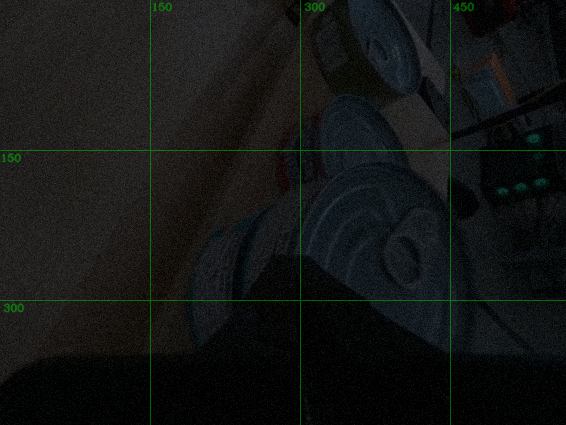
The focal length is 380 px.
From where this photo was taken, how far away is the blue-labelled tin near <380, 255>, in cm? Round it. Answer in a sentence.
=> Measured from the camera, the blue-labelled tin near <380, 255> is 13 cm away.
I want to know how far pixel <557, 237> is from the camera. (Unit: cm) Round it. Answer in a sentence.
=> Relative to the camera, pixel <557, 237> sits at a depth of 286 cm.
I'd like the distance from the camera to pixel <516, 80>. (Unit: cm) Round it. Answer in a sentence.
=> Pixel <516, 80> appears at a camera distance of 381 cm.
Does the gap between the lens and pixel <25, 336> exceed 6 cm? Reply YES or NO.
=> YES
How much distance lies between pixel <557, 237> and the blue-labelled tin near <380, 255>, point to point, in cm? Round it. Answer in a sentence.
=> As the crow flies, pixel <557, 237> to the blue-labelled tin near <380, 255> is 332 cm.
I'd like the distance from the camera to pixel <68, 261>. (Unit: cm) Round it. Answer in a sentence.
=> The camera sees pixel <68, 261> at a depth of 16 cm.
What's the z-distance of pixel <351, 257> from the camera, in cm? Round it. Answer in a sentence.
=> By my estimate, pixel <351, 257> is 12 cm from the camera.
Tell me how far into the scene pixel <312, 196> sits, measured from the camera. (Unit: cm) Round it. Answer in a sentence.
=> Seen from the camera, pixel <312, 196> lies at a depth of 12 cm.
